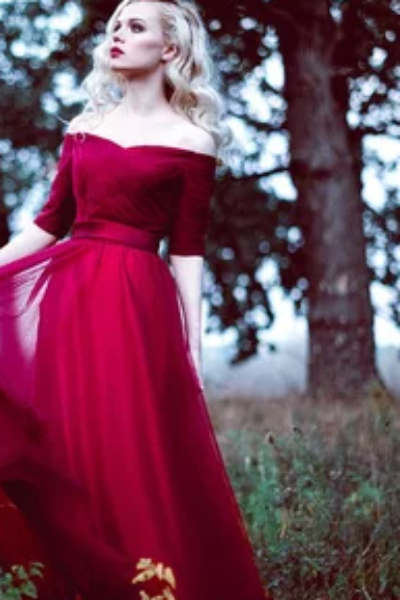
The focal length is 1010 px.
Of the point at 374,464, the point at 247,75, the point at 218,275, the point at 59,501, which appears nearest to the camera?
the point at 59,501

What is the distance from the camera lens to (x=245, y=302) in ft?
46.4

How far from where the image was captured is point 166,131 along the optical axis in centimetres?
376

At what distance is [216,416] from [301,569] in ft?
13.3

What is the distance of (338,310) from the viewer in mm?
9485

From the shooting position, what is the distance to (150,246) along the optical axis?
12.2ft

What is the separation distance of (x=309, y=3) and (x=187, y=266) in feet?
20.6

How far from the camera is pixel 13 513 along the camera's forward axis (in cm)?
344

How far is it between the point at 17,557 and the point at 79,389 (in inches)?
23.8

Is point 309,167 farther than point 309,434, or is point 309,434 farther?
point 309,167

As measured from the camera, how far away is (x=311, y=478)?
5.38m

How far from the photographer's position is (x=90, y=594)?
10.7ft

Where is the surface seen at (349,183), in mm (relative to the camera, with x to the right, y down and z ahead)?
(1396, -1094, 9587)

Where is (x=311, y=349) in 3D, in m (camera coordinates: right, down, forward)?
(1.05, 0.46, 9.68)

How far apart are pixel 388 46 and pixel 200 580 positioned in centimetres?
739

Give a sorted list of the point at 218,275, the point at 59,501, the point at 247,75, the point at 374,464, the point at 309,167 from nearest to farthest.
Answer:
the point at 59,501 → the point at 374,464 → the point at 309,167 → the point at 247,75 → the point at 218,275

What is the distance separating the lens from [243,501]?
18.5 ft

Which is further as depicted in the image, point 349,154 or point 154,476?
point 349,154

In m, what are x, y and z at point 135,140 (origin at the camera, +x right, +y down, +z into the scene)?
(-0.24, -0.59, 3.73)

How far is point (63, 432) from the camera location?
134 inches

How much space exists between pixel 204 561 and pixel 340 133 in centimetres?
675

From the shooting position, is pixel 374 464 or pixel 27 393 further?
pixel 374 464

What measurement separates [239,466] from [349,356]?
3286 mm
